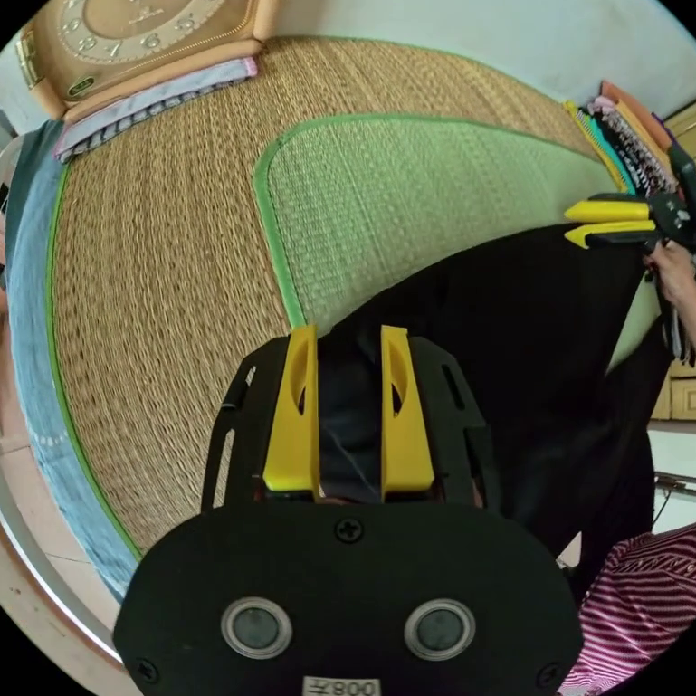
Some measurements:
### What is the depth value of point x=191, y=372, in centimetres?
17.5 cm

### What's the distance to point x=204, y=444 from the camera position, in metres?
0.174 m

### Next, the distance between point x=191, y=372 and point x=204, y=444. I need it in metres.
0.058 m

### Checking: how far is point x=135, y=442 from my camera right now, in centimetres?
15.9 cm

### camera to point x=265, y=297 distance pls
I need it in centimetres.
19.0 cm

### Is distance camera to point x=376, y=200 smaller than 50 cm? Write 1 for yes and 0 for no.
1

